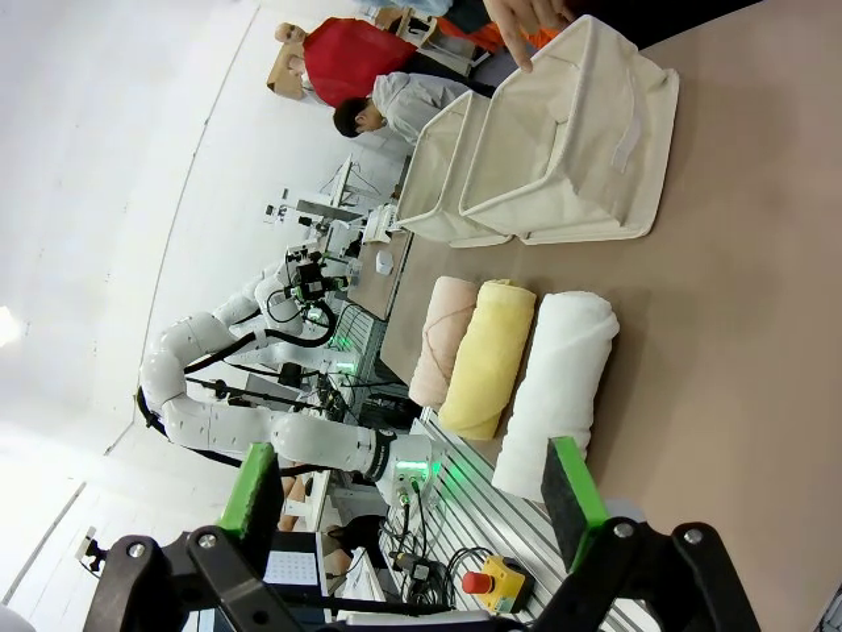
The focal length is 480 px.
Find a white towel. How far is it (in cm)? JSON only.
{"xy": [576, 325], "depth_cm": 44.1}
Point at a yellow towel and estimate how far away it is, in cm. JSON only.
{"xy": [492, 345], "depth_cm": 61.5}
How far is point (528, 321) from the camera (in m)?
0.622
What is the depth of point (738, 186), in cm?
35.7
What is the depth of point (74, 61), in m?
3.269
